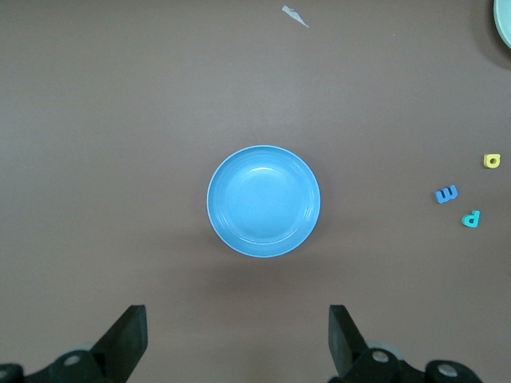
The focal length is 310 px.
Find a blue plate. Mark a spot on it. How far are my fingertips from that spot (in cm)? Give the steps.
Where the fingertips would meet: at (238, 311), depth ≈ 16.4 cm
Blue plate: at (263, 200), depth ≈ 55.6 cm
Ahead = object depth - fingertip depth = 55.6 - 16.4 = 39.2 cm
Right of the fingertips ≈ 2.1 cm
Down from the fingertips ≈ -5.2 cm
Distance = √(ahead² + right² + down²) = √(39.2² + 2.1² + (-5.2)²) = 39.6 cm
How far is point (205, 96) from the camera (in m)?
0.54
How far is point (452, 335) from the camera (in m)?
0.59
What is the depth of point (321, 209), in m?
0.56
